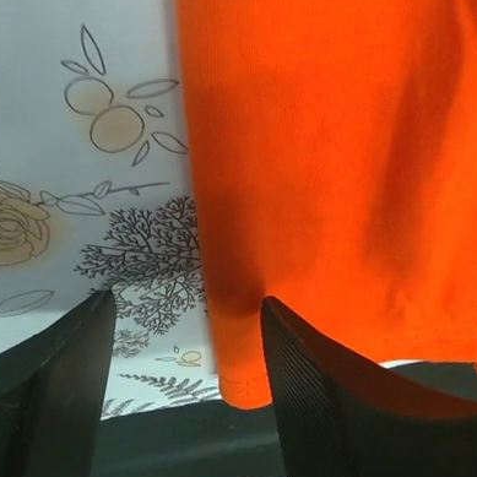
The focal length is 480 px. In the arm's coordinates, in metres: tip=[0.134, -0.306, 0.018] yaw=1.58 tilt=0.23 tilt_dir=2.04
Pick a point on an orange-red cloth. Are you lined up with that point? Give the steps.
Orange-red cloth: at (389, 98)
Going straight down, the gripper lands at: (180, 290)
Gap right in the picture ≈ 0.050 m
Gap up in the picture ≈ 0.064 m
Picture right, in the arm's axes = (cos(yaw), sin(yaw)) = (cos(1.58), sin(1.58)) = (-0.009, 1.000)
Picture up, in the arm's axes = (-sin(yaw), cos(yaw)) = (-1.000, -0.009)
Move = gap right × picture right + gap up × picture up = 0.050 × (-0.009, 1.000) + 0.064 × (-1.000, -0.009) = (-0.064, 0.049) m
New position = tip + move = (0.134, -0.306) + (-0.064, 0.049) = (0.070, -0.257) m
Length of the move = √((-0.064)² + 0.049²) = 0.081 m
Lined up (within 0.02 m)? 0.081 ≥ 0.02, so no
